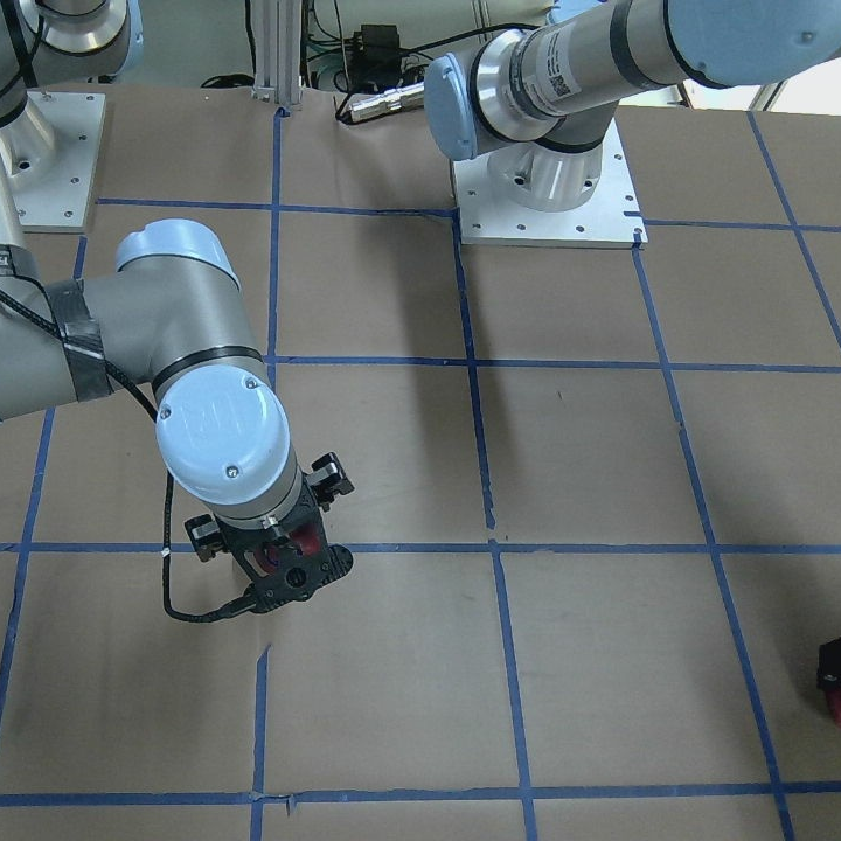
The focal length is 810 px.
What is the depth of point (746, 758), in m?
0.770
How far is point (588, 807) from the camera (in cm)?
74.3
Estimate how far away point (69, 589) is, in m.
0.826
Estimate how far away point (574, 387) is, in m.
0.978
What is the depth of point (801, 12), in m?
0.522
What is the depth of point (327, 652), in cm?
80.1
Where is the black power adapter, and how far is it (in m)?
(375, 55), 2.234 m
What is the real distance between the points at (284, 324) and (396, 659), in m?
0.423
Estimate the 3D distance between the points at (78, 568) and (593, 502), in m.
0.556
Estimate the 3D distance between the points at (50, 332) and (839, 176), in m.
1.160
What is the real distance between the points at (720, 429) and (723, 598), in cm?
21.1
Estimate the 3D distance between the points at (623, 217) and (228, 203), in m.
0.530
